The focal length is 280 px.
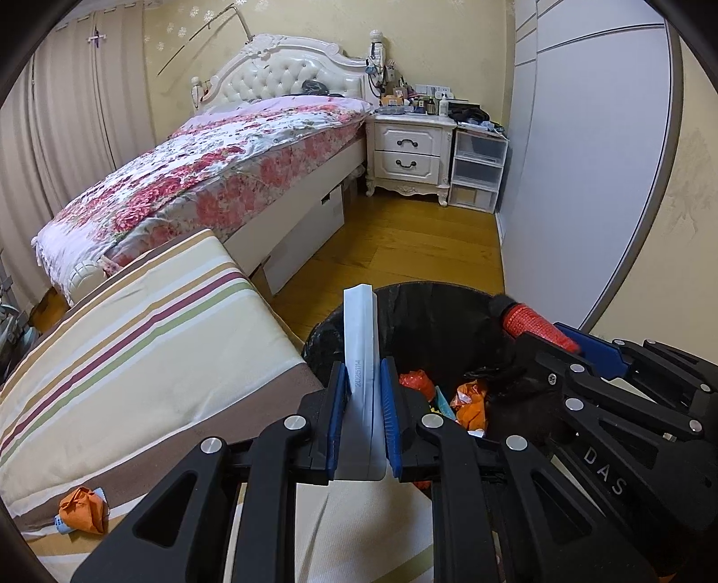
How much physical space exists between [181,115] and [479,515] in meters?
3.41

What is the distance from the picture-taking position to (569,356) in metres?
0.10

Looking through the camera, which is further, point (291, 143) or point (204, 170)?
point (291, 143)

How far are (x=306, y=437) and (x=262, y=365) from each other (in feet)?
0.38

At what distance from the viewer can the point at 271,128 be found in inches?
35.41

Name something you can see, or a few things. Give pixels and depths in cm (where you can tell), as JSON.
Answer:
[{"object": "bin", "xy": [444, 314], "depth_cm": 33.3}, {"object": "crumpled orange wrapper", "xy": [83, 511]}, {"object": "striped cushion", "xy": [144, 332], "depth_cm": 19.5}, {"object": "flat grey-white packet", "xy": [359, 354], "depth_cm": 12.0}]

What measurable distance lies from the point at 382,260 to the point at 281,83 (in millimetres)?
1707

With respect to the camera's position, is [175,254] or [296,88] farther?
[296,88]

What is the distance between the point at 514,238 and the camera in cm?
106.8

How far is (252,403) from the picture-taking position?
156 mm

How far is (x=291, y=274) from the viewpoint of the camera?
3.925 feet

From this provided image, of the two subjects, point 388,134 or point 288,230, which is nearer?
point 288,230

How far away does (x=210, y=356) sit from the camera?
17.9 centimetres

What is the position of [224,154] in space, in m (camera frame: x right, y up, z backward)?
(-0.418, 0.443, -0.669)

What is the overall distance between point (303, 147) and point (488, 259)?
1.00 m

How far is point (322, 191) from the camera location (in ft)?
3.98

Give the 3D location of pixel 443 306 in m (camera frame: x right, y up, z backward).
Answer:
(0.100, -0.007, -0.331)

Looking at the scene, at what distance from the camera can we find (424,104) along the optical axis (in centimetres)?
143.9
